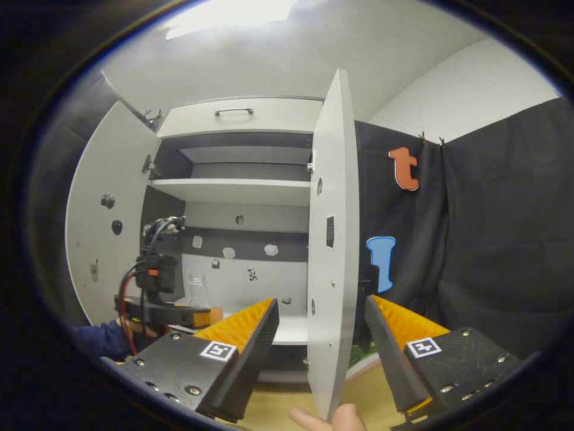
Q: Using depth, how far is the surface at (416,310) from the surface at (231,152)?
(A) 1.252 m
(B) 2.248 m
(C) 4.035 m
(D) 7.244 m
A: (A)
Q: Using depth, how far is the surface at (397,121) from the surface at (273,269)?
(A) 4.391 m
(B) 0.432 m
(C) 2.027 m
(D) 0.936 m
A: (C)
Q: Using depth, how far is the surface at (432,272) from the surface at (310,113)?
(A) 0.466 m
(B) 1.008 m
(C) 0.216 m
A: (B)
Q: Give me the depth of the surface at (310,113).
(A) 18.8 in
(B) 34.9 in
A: (A)
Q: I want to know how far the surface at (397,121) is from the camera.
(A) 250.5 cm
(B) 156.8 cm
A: (B)
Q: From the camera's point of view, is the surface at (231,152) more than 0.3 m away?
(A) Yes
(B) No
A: (A)
